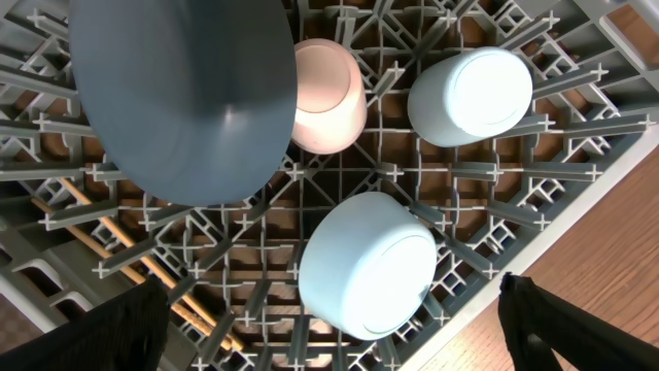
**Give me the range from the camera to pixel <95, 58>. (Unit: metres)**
Estimated at 0.220 m.

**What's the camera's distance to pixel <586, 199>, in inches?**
12.4 in, roughly.

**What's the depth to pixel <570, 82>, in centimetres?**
27.1 cm from the camera.

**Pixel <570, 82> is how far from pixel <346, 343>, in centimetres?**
Estimated: 31.9 cm.

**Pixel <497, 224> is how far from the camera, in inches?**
Its depth is about 13.1 in.

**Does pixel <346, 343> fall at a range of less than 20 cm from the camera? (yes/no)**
No.

